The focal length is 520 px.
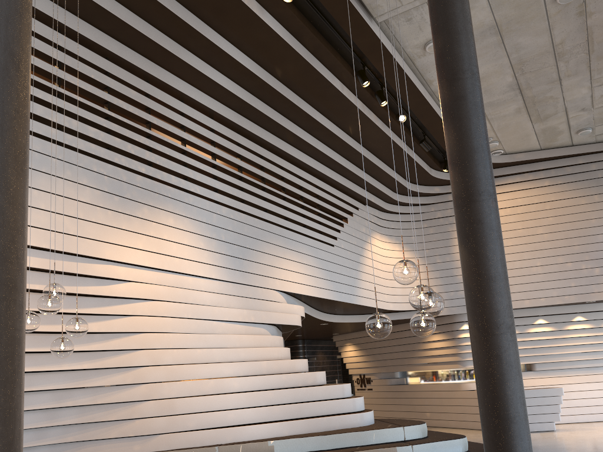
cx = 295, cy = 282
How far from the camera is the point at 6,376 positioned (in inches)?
27.5

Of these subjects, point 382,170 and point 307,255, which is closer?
point 307,255

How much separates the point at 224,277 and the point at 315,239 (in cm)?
293

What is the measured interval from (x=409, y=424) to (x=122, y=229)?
4.01 metres

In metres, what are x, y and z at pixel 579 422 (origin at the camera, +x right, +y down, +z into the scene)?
(6.68, 3.29, 12.20)

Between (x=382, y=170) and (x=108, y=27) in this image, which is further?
(x=382, y=170)

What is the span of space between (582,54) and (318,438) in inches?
278

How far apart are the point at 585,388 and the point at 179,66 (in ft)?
37.5

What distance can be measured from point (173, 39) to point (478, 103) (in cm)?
364

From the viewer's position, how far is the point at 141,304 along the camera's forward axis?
18.5 feet

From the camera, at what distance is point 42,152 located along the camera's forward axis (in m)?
4.81

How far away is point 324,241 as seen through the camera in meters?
9.60

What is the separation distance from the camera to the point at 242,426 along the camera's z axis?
5781 millimetres

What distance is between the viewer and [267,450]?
5.67 meters

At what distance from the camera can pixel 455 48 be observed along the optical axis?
4.74 metres

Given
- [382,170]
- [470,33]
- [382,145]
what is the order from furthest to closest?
[382,170] → [382,145] → [470,33]

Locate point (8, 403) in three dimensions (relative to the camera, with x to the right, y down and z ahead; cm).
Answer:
(-39, 16, 70)

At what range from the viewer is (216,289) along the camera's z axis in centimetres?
672

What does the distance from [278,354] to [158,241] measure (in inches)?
88.8

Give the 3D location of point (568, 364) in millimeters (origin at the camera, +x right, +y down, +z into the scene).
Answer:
(6505, 1951, 12367)

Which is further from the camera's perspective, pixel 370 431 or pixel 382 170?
pixel 382 170

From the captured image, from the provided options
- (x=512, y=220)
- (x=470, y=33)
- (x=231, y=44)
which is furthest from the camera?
(x=512, y=220)

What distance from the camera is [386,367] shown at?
14.8m
